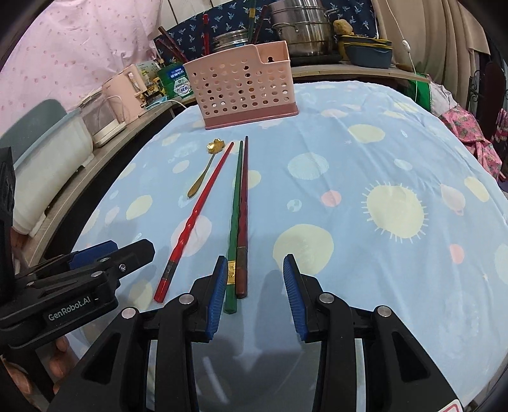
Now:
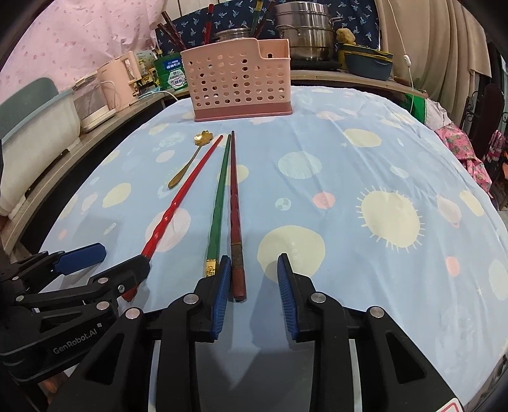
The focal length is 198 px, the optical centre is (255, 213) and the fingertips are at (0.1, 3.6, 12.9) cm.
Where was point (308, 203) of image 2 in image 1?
[317, 202]
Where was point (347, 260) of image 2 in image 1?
[353, 255]
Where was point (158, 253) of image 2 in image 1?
[184, 258]
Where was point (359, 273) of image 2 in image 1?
[364, 267]
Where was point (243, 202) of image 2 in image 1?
[255, 206]
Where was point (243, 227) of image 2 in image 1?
[254, 230]
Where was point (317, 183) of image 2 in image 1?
[324, 182]
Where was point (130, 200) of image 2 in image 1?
[151, 211]
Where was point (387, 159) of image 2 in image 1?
[390, 152]
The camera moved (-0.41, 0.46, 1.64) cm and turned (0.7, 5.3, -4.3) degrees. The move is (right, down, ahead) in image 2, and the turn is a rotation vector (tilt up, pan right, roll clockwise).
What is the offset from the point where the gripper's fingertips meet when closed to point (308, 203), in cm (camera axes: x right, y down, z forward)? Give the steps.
Same point in image 1: (317, 202)
Lens distortion: too large to triangulate
Depth by eye: about 15.9 cm
Right of the camera = (x - centre x) * depth / focal length = (308 - 255) * 15.9 / 198 = 4.3 cm
Down from the camera = (y - centre y) * depth / focal length = (203 - 213) * 15.9 / 198 = -0.8 cm
Offset = (right, down, depth) - fingertips = (4.3, -0.8, 15.9) - (0.1, 3.6, 12.9) = (4.2, -4.4, 3.0) cm
Would the fingertips close on that exact spot? no
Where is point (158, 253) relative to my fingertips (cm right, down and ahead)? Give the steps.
Same point in image 1: (184, 258)
Lens distortion: too large to triangulate
Depth by eye: about 14.2 cm
Right of the camera: about -7.8 cm
Down from the camera: about 3.2 cm
Offset = (right, down, depth) - fingertips = (-7.8, 3.2, 14.2) - (0.1, 3.6, 12.9) = (-7.9, -0.4, 1.3) cm
Would the fingertips close on that exact spot? no
